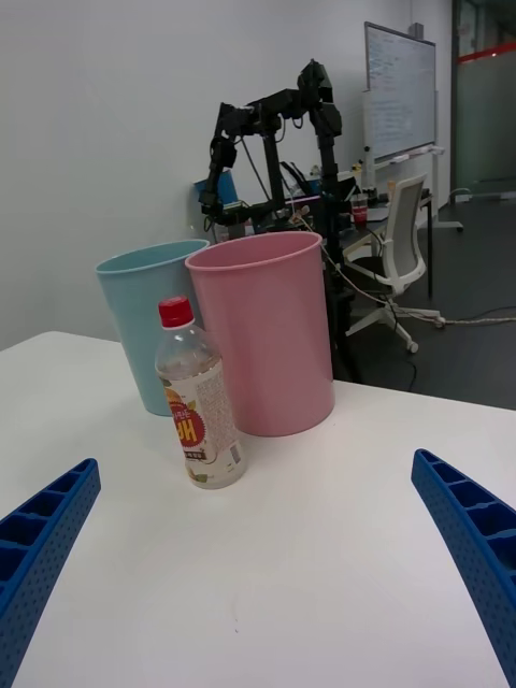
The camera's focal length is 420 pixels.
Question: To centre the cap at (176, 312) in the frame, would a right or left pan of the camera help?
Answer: left

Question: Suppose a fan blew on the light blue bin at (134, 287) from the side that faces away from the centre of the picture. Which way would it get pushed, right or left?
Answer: right

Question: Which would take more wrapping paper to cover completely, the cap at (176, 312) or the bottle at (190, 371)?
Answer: the bottle

